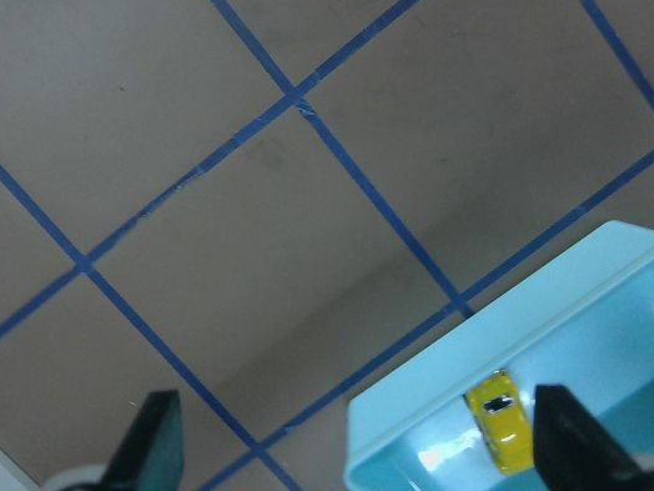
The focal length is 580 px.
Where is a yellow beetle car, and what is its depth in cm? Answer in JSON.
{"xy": [496, 406], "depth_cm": 51.1}
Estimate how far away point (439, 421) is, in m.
0.55
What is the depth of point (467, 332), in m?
0.51
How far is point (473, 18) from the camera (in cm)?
48.0
